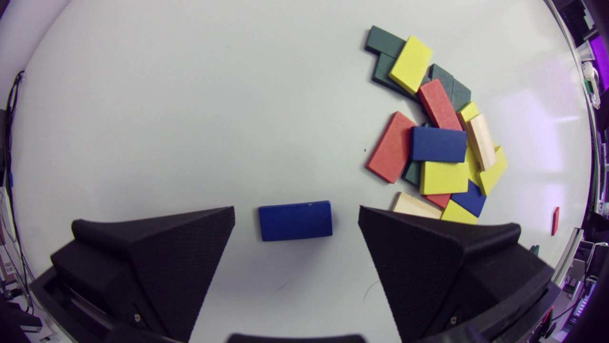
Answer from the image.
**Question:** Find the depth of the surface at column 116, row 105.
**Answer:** ~5.1 in

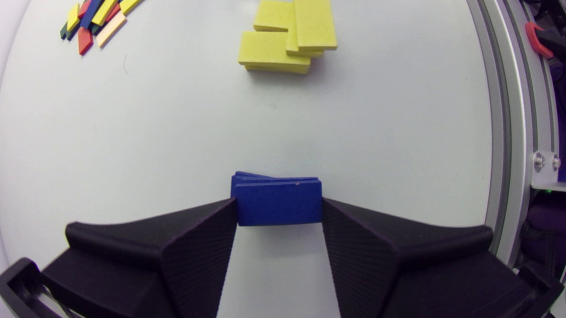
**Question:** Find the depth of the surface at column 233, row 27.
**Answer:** ~5.8 in

